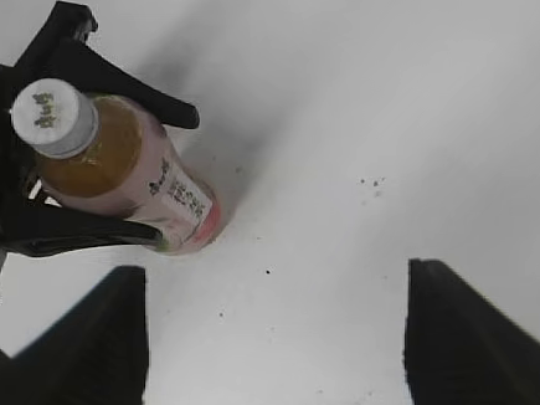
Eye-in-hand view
The camera's distance to the bottle @ column 138, row 163 comes out to 11 in.
The distance between the lens and the surface at column 353, row 304 is 17 in.
From where the picture was taken, the surface at column 121, row 271 is about 4 in away.
Measured from the camera, the farther of the surface at column 97, row 137 and the surface at column 499, row 178 is the surface at column 499, row 178.
From the surface at column 428, row 240 to the bottle @ column 138, row 163 it is 9 in.
The picture puts the surface at column 407, row 211 at a depth of 17 in.
Looking at the surface at column 98, row 370 and the surface at column 428, row 240, the one further back is the surface at column 428, row 240.
